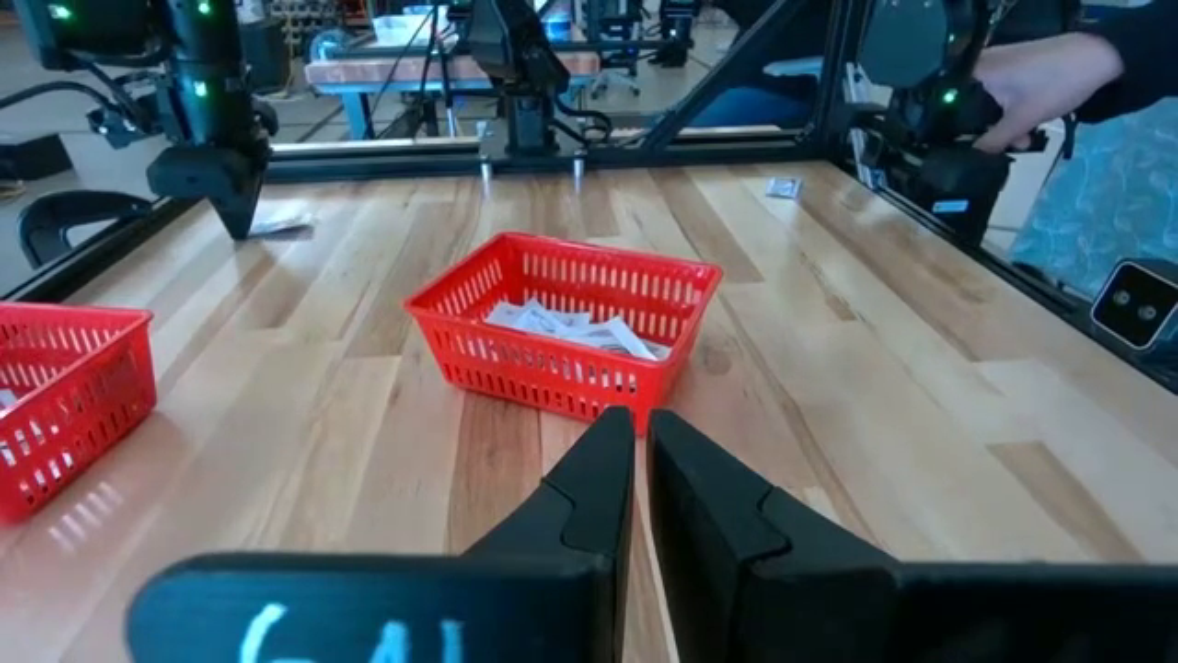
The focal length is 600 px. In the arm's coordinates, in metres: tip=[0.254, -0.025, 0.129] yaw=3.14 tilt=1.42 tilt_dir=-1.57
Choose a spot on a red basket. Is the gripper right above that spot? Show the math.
Red basket: pixel (558, 376)
Spot straight below the gripper: below the image
Offset right in the image ≈ -0.030 m
Offset up in the image ≈ 0.171 m
Image right, in the arm's axes = (cos(yaw), sin(yaw)) = (cos(3.14), sin(3.14)) = (-1.000, 0.002)
Image up, in the arm's axes = (-sin(yaw), cos(yaw)) = (-0.002, -1.000)
Move = offset right * image right + offset up * image up = -0.030 * (-1.000, 0.002) + 0.171 * (-0.002, -1.000) = (0.030, -0.171) m
New position = tip + move = (0.254, -0.025) + (0.030, -0.171) = (0.284, -0.196) m
Distance to move = sqrt(0.030^2 + (-0.171)^2) = 0.174 m
Lined up (within 0.02 m)? 0.174 >= 0.02, so no
